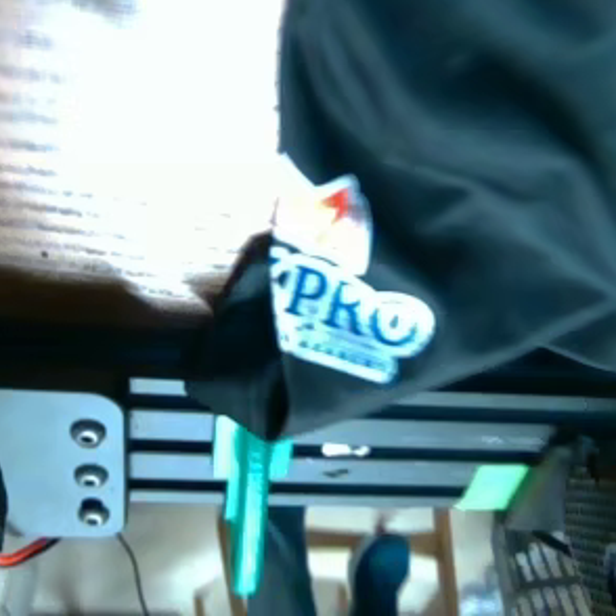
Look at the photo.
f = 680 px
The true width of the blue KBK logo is 22 mm.
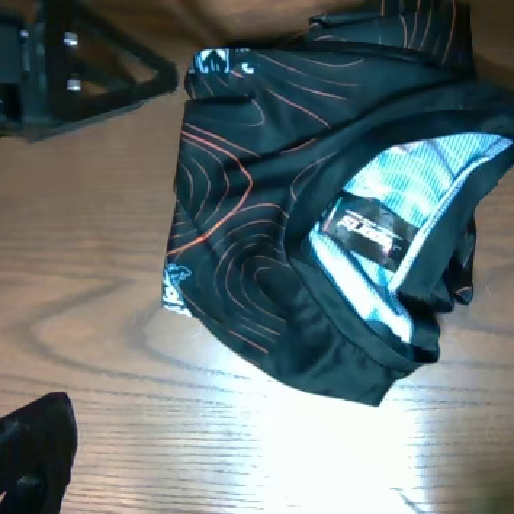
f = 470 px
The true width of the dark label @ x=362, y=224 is 33 mm.
